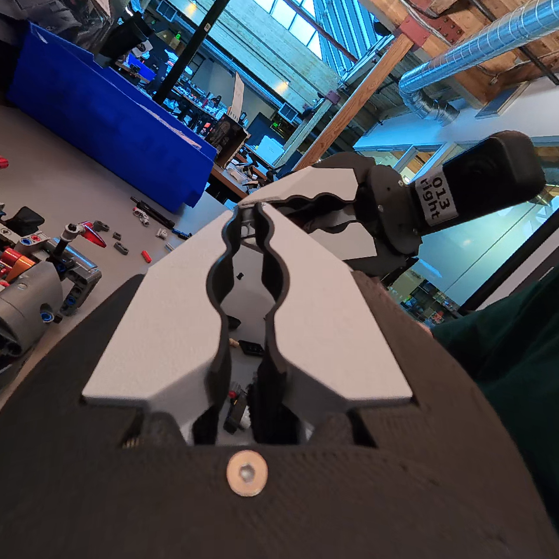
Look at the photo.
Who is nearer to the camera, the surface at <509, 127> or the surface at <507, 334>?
surface at <507, 334>
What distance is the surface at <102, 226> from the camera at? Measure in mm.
308
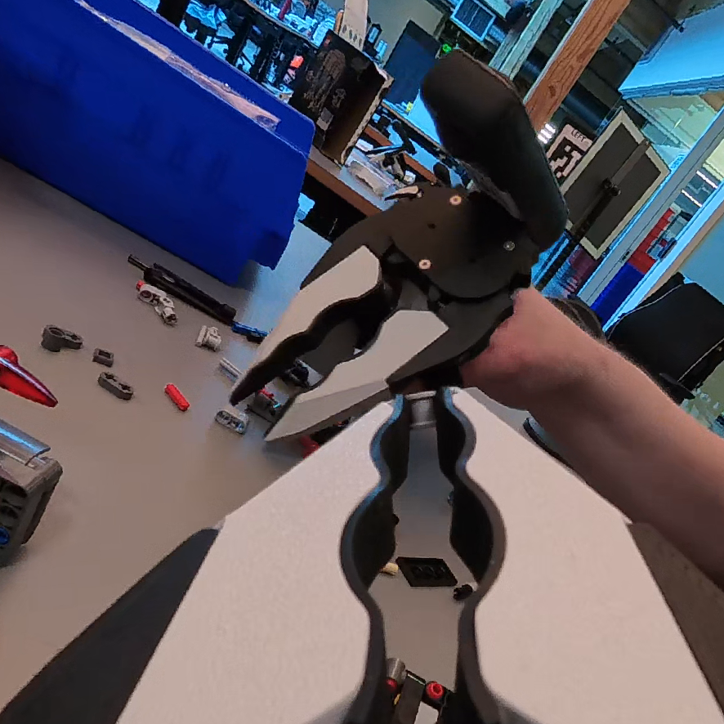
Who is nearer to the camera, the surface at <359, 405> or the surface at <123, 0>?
surface at <359, 405>
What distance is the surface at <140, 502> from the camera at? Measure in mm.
247
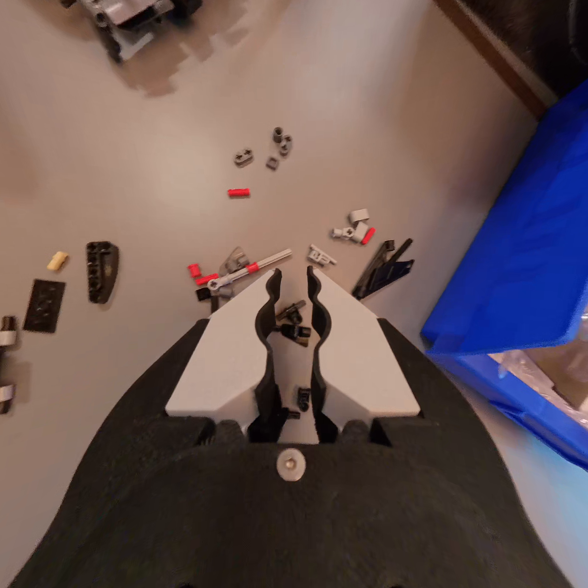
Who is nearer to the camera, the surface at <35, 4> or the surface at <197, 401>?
surface at <197, 401>
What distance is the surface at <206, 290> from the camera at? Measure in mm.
171
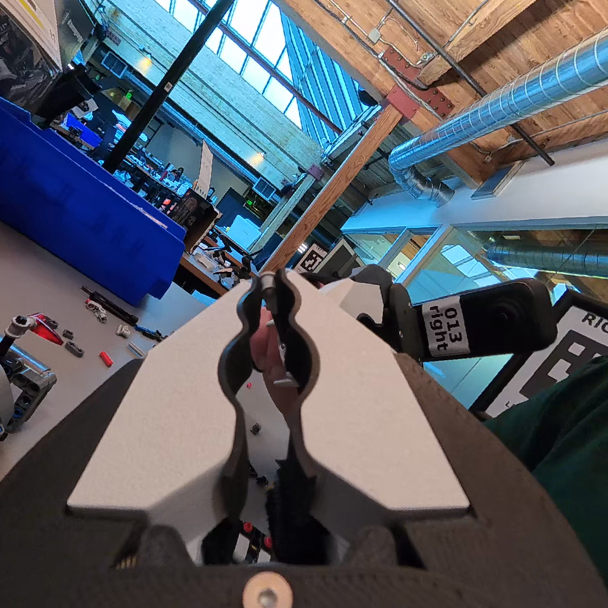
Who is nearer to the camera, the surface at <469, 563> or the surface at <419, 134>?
surface at <469, 563>
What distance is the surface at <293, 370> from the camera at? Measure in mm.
107
